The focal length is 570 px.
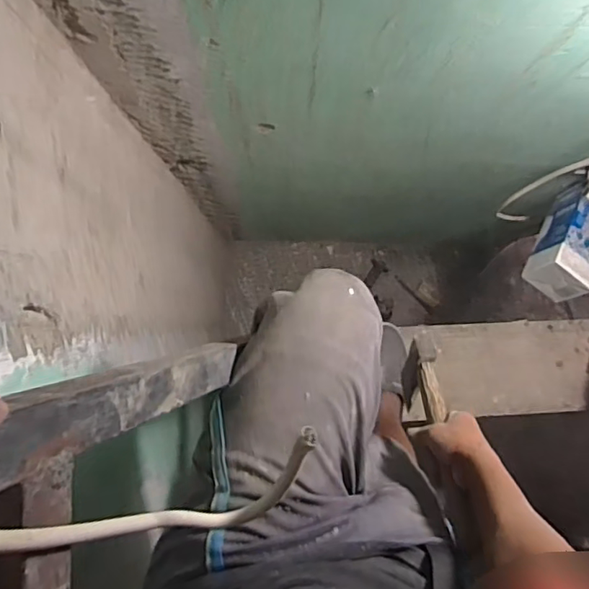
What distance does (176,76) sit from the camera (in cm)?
74.5

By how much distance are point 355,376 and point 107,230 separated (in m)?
0.438

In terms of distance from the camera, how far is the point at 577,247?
110.8 centimetres

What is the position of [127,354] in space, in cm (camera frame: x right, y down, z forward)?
(-25.3, 9.2, 91.8)

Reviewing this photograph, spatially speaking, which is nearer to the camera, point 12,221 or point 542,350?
point 12,221

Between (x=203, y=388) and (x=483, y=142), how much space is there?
0.728m

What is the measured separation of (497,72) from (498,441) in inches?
81.02

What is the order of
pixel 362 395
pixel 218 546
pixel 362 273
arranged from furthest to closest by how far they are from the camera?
1. pixel 362 273
2. pixel 362 395
3. pixel 218 546

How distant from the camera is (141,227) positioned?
1.001m

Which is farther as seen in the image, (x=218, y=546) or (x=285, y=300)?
(x=285, y=300)

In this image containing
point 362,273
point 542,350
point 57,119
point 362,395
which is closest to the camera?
point 362,395

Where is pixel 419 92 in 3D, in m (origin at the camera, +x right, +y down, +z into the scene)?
(0.178, -0.282, 0.779)

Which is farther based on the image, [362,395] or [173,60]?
[173,60]

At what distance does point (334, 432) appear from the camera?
552 mm

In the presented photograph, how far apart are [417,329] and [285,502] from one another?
2.750 ft

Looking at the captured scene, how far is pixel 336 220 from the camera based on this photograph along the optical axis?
7.752 feet

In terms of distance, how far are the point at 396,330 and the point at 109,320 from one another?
0.659 metres

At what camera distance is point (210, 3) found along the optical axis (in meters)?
0.569

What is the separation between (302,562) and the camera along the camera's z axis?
0.509 metres

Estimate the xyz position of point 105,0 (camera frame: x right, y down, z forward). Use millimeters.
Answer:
(-179, -286, 574)

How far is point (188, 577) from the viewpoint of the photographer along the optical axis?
509 mm

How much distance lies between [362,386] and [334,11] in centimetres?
37.7

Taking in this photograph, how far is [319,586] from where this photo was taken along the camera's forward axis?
474mm
